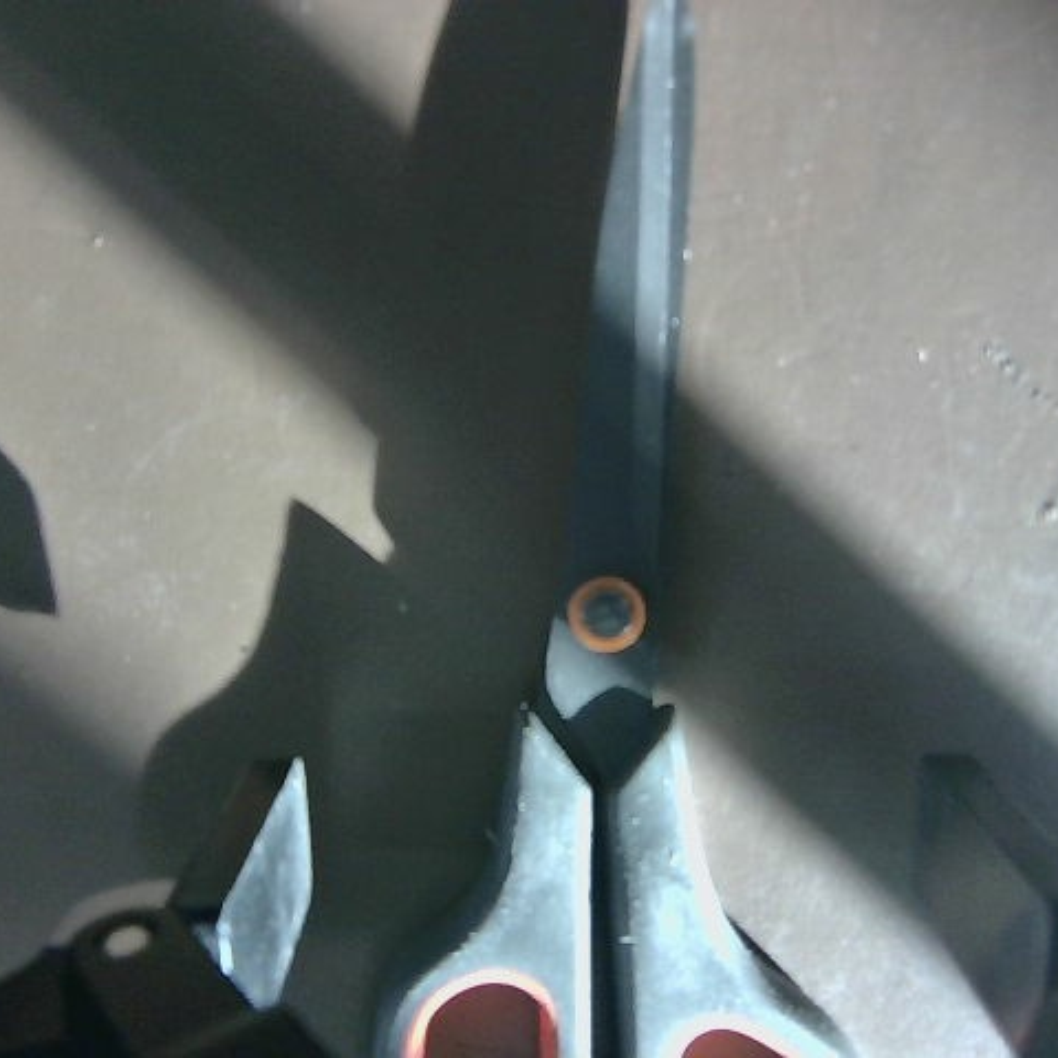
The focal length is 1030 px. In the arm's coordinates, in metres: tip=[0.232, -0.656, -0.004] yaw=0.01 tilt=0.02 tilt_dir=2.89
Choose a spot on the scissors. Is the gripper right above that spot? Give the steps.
Scissors: at (594, 946)
Going straight down, the gripper lands at: (610, 775)
Offset right in the image ≈ -0.002 m
Offset up in the image ≈ -0.019 m
Image right, in the arm's axes = (cos(yaw), sin(yaw)) = (cos(0.01), sin(0.01)) = (1.000, 0.010)
Image up, in the arm's axes = (-sin(yaw), cos(yaw)) = (-0.010, 1.000)
Move = offset right * image right + offset up * image up = -0.002 * (1.000, 0.010) + (-0.019) * (-0.010, 1.000) = (-0.002, -0.019) m
New position = tip + move = (0.232, -0.656) + (-0.002, -0.019) = (0.230, -0.675) m
Distance to move = sqrt((-0.002)^2 + (-0.019)^2) = 0.019 m
Lined up (within 0.02 m)? 0.019 < 0.02, so yes
